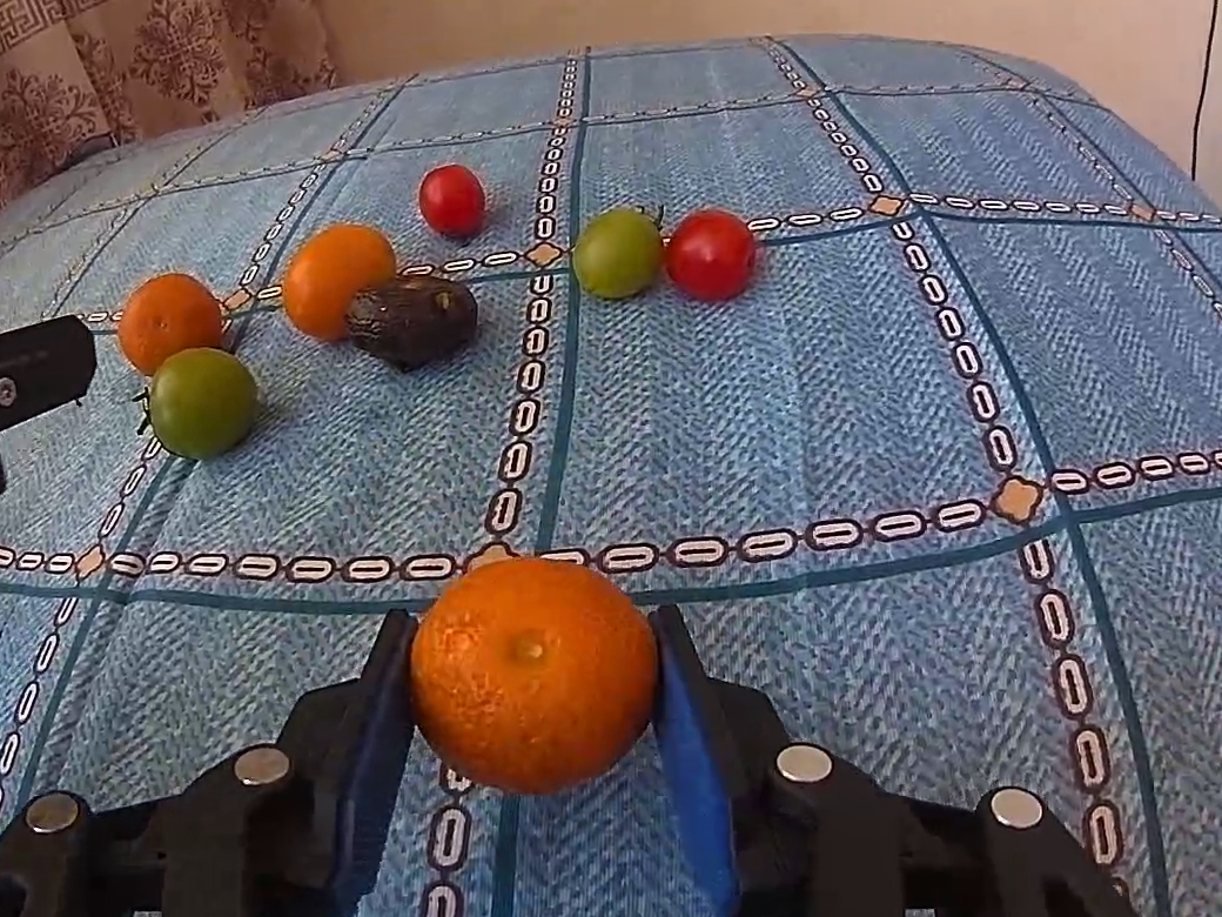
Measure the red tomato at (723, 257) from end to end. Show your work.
True size ≈ 2.7 cm
Opposite edges: (667, 243), (755, 265)
Size in the image = √((755 - 667)² + (265 - 243)²) = 91 px
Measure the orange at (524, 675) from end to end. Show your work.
True size ≈ 3.5 cm
Opposite edges: (410, 675), (655, 675)
Size in the image = 655 - 410 = 245 px
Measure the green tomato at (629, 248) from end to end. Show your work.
True size ≈ 2.9 cm
Opposite edges: (576, 275), (659, 234)
Size in the image = √((659 - 576)² + (275 - 234)²) = 93 px
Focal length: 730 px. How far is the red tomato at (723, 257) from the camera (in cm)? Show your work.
Depth = focal length · true size / size in the image = 730 · 2.7 / 91 = 21.7 cm
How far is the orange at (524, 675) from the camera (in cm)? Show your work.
Depth = focal length · true size / size in the image = 730 · 3.5 / 245 = 10.4 cm
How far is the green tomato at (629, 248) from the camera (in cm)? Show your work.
Depth = focal length · true size / size in the image = 730 · 2.9 / 93 = 22.8 cm
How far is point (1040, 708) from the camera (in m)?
0.11
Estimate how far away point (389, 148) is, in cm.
34.8
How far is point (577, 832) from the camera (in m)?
0.12
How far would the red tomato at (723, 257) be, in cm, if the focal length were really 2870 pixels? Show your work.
Depth = focal length · true size / size in the image = 2870 · 2.7 / 91 = 85.2 cm
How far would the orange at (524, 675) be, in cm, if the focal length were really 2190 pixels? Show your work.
Depth = focal length · true size / size in the image = 2190 · 3.5 / 245 = 31.3 cm
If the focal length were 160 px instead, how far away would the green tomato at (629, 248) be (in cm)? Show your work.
Depth = focal length · true size / size in the image = 160 · 2.9 / 93 = 5.0 cm
